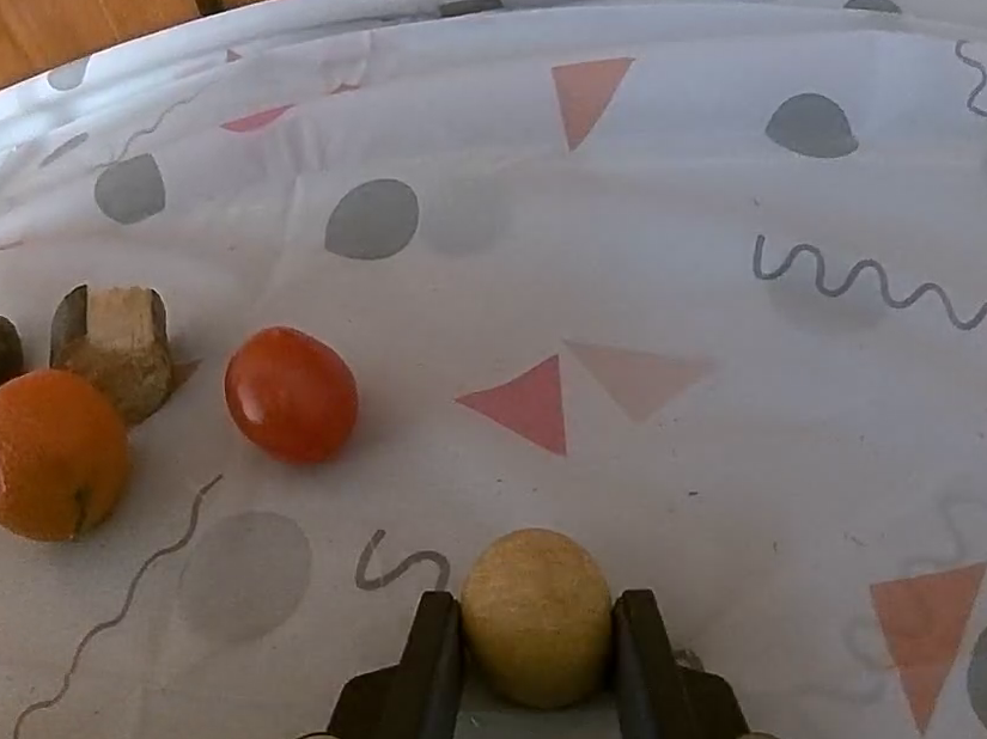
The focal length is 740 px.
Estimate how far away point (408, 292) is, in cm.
18.9
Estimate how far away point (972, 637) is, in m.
0.109
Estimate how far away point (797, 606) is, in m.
0.119
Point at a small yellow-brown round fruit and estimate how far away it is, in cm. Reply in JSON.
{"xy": [535, 599], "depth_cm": 10.9}
